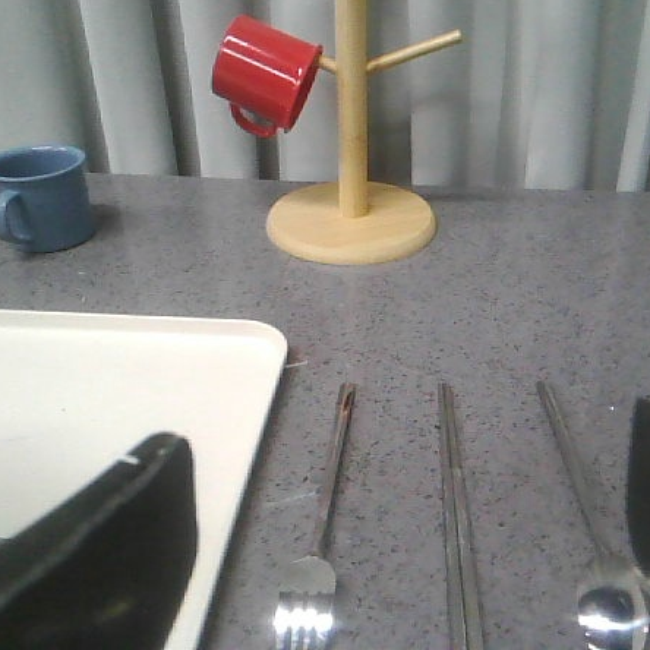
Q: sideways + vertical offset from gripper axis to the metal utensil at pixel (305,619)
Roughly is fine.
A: left: 5cm / down: 17cm
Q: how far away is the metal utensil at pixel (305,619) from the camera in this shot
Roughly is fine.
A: approx. 31cm
